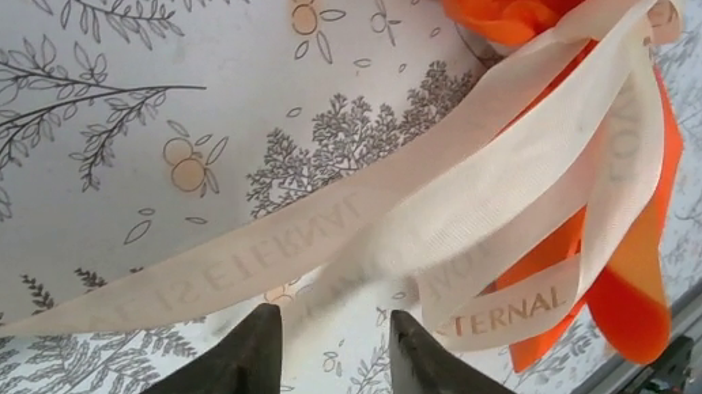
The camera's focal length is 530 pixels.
For alignment with the ribbon near (x=471, y=196), would you move the gripper left or right?
right
Along the line the hand is pointing, how far ahead of the fingertips does the ribbon near (x=471, y=196) lie in centimeters?
roughly 3.5 centimeters
